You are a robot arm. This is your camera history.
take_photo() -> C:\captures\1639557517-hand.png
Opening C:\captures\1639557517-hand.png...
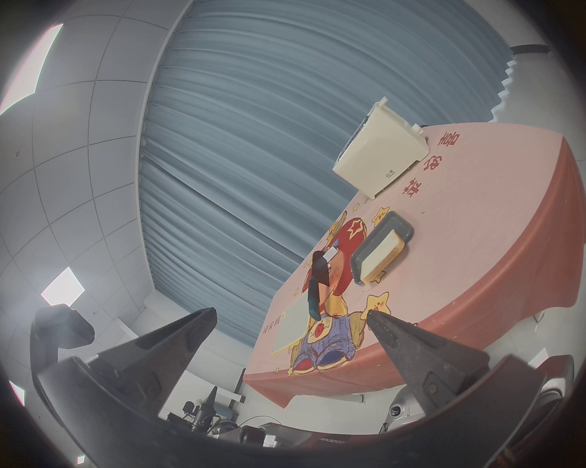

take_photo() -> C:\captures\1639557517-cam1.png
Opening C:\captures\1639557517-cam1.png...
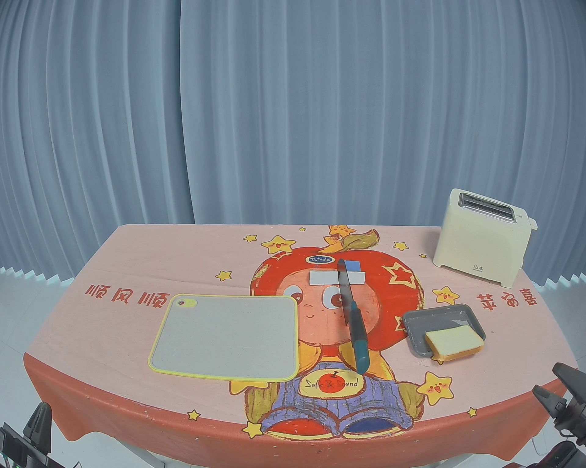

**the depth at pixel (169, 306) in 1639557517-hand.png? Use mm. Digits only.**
2785

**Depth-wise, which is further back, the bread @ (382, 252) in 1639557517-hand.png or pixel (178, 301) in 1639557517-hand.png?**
pixel (178, 301) in 1639557517-hand.png

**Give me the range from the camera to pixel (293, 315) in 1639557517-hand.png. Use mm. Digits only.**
517

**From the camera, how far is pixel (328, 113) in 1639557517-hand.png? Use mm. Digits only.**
838

